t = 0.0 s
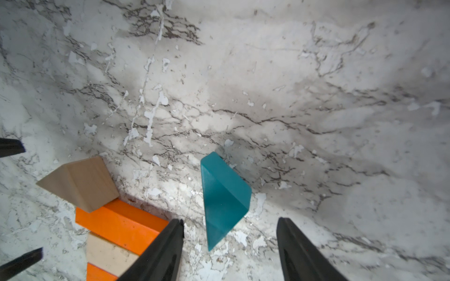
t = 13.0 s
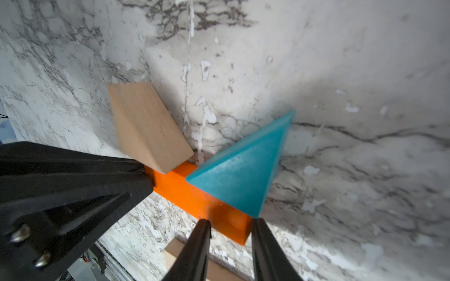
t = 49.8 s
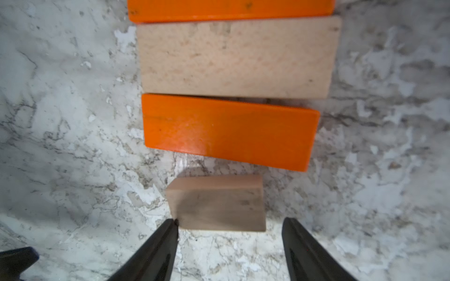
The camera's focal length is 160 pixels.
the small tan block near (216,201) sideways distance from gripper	left: 0.6 cm
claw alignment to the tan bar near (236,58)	right: 0.4 cm, up: 8.7 cm
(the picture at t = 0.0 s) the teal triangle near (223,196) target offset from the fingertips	left: 0.2 cm, up: 2.0 cm, forward: 0.5 cm
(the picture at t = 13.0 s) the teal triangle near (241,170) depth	6.3 cm
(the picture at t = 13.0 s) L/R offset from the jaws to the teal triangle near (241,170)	right: 0.5 cm
